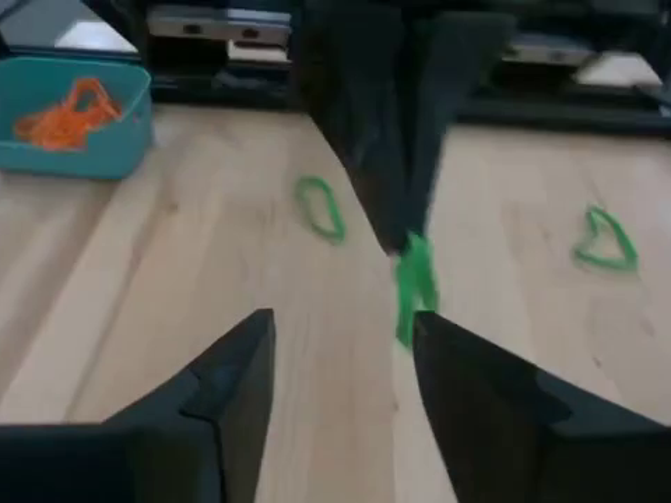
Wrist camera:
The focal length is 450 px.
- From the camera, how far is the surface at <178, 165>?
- 408 millimeters
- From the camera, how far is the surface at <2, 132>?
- 396 millimeters
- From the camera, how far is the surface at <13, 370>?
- 268 millimeters
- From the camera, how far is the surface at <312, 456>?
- 252 millimeters
